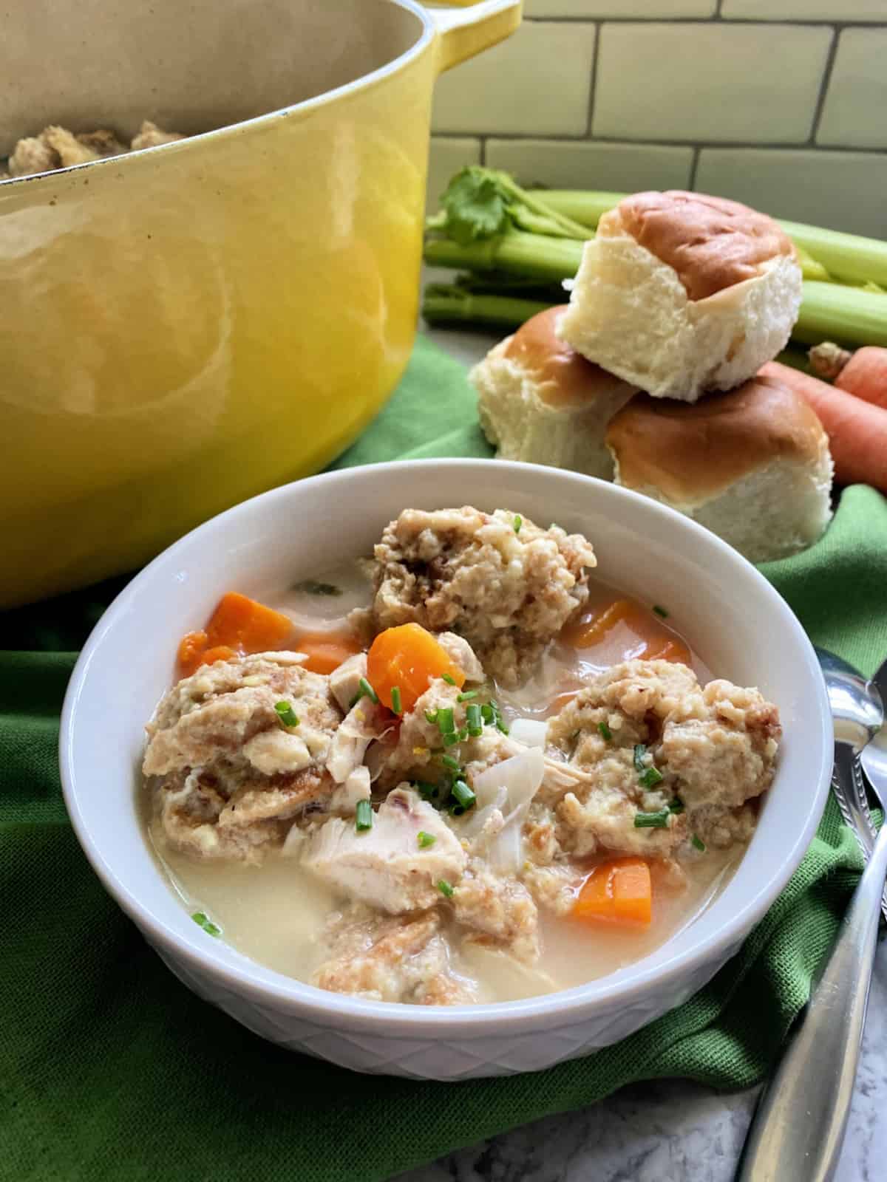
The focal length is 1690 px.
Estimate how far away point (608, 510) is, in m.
0.41
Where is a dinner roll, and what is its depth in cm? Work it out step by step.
Location: (684, 292)
Edge pixels: (563, 316), (800, 275)
Apparent size = √((800 − 563)² + (316 − 275)²) = 241 px
Physical size ≈ 6.6 cm
Distance from the camera = focal length × physical size ÷ apparent size = 1690 × 6.6 ÷ 241 = 46.3 cm
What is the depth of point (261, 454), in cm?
44.7
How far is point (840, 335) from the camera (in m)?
0.55
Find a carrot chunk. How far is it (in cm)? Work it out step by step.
Location: (408, 665)
Edge pixels: (366, 667), (457, 665)
Apparent size = √((457 − 366)² + (667 − 665)²) = 91 px
Physical size ≈ 2.0 cm
Distance from the camera = focal length × physical size ÷ apparent size = 1690 × 2.0 ÷ 91 = 37.1 cm
